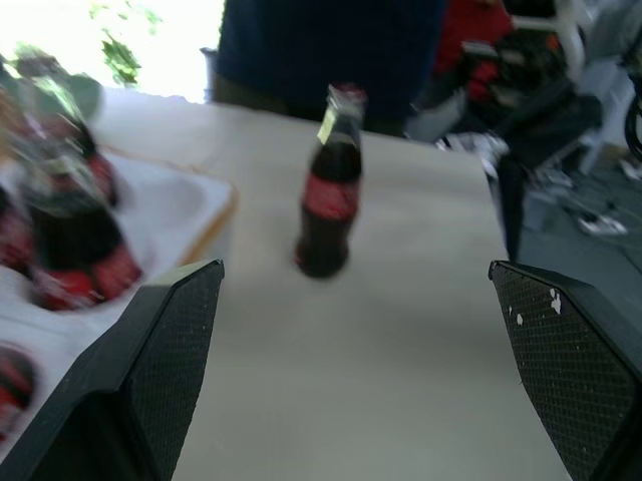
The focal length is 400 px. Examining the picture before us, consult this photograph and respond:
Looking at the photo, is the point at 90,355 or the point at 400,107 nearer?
the point at 90,355

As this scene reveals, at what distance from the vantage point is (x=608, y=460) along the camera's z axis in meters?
0.063

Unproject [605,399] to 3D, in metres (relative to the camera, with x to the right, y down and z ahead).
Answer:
(0.045, 0.025, 0.063)

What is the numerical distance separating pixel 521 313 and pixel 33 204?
217 millimetres

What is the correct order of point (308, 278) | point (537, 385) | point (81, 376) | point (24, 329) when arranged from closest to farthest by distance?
point (81, 376)
point (537, 385)
point (24, 329)
point (308, 278)

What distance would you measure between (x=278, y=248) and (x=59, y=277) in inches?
9.21

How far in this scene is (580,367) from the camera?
0.068m

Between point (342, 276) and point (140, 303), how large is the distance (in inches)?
13.10

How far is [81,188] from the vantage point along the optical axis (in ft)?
0.662

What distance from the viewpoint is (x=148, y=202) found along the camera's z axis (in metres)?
0.314

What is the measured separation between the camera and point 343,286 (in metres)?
0.389

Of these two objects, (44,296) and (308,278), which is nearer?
(44,296)

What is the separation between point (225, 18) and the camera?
0.735 meters

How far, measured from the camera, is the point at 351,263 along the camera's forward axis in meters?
0.416

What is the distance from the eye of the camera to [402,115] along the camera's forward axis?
2.536 ft

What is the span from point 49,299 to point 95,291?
24 millimetres

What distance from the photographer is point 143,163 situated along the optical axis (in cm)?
32.6

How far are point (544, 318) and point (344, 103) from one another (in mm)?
256

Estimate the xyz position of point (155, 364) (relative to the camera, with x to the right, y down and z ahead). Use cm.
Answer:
(-2.7, 2.0, 6.5)

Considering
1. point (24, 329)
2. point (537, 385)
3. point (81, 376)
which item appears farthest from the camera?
point (24, 329)

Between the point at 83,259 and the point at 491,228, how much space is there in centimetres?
45.5

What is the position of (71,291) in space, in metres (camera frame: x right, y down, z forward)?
(-0.134, 0.027, 0.211)

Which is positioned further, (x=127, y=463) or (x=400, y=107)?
(x=400, y=107)
